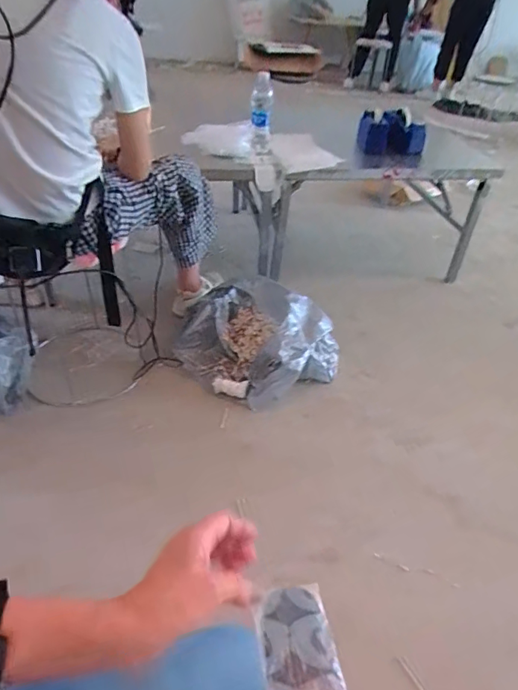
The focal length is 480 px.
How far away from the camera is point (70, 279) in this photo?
4.807 ft

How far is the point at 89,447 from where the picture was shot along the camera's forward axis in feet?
3.923

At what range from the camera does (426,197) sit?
2309 mm

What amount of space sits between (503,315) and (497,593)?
100.8 cm

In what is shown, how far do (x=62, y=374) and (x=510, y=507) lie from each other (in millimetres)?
1186

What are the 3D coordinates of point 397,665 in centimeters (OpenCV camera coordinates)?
(24.5, 56.7, 84.3)

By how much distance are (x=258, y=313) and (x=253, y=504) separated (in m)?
0.651

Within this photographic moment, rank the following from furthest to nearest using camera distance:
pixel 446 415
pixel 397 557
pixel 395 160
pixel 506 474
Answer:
pixel 395 160 → pixel 446 415 → pixel 506 474 → pixel 397 557

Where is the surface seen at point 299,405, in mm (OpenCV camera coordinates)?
(109, 165, 1299)

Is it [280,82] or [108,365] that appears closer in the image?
[108,365]

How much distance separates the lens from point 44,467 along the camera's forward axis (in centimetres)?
113.3

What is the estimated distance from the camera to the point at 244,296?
148.2 centimetres

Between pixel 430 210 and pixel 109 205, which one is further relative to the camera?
pixel 430 210

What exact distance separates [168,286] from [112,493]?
2.311 ft

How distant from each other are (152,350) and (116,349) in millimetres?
147

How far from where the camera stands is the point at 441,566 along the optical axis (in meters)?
1.001

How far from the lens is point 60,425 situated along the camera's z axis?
122.2 centimetres

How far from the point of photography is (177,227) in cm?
130.3

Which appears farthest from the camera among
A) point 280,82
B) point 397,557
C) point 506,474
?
point 280,82

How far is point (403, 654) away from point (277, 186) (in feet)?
3.887

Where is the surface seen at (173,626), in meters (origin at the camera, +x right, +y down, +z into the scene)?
(-0.061, 0.203, 0.342)

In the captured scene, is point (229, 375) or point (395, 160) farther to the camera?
point (395, 160)

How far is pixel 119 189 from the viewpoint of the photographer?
103.8cm
